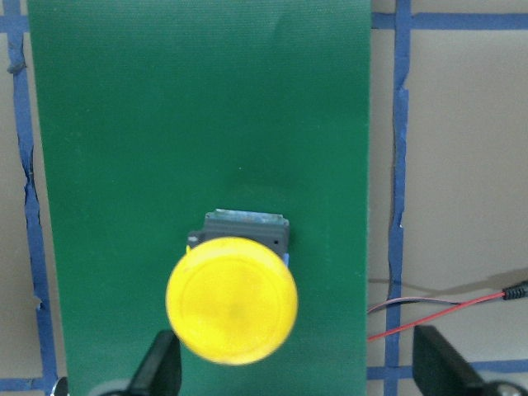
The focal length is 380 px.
The lateral offset of the yellow cap from the gripper fingertips is 2 centimetres left.
To point straight at the yellow cap, the robot's hand shifts in its camera picture up.
